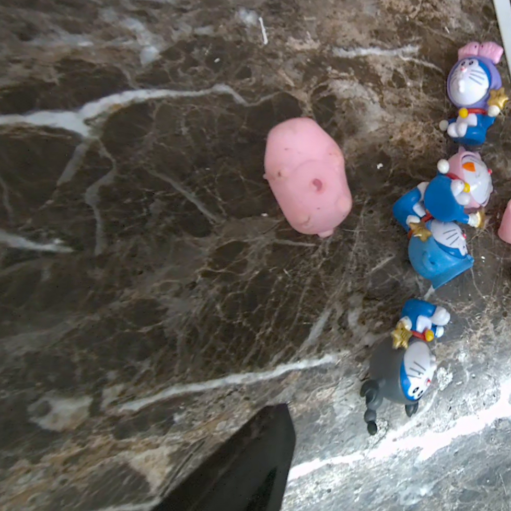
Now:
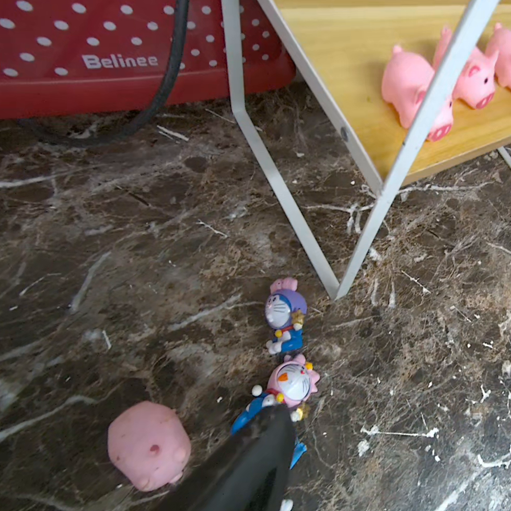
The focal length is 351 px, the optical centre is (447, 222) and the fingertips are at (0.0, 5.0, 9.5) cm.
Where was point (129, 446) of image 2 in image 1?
[292, 165]
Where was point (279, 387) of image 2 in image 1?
[463, 177]
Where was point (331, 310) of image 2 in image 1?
out of view
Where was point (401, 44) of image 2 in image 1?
out of view
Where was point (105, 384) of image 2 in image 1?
[258, 86]
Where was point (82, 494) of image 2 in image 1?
[224, 205]
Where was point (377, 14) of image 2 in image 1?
out of view
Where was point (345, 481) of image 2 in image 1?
[494, 318]
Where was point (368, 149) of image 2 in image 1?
out of view
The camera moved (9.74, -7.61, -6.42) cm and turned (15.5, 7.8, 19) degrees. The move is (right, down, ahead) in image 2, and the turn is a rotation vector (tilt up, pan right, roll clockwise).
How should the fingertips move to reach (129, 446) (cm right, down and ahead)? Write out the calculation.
Same point in image 1: (292, 165)
Lens distortion: small, but non-square pixels can throw off triangulation
Depth by eye ≈ 19.3 cm
Right of the camera ≈ -17.6 cm
Down from the camera ≈ 11.6 cm
From the fingertips = (right, down, depth) − fingertips = (-17.6, 11.6, 19.3) − (0.0, 5.0, 9.5) = (-17.6, 6.6, 9.8) cm
Between the fingers? no
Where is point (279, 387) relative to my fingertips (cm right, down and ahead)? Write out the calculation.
Same point in image 1: (463, 177)
Lens distortion: small
Corrected for the turn = (463, 177) rotated by (-15.5, -7.8, -19) degrees = (416, 276)
Shift in x = 416 − 279 = 137 px
Pixels from centre = 416 − 447 = -31 px
Depth = (focal length × move right − pixels from centre × move ahead) ÷ shift = (351 × 9.74 − (-31) × (-6.42)) ÷ 137 = (3418.74 − 199.02) ÷ 137 = 3219.72 ÷ 137 = 23.5 cm
Right of the camera ≈ -11.3 cm
Down from the camera ≈ 10.4 cm
From the fingertips = (right, down, depth) − fingertips = (-11.3, 10.4, 23.5) − (0.0, 5.0, 9.5) = (-11.3, 5.4, 14.0) cm
Between the fingers? no
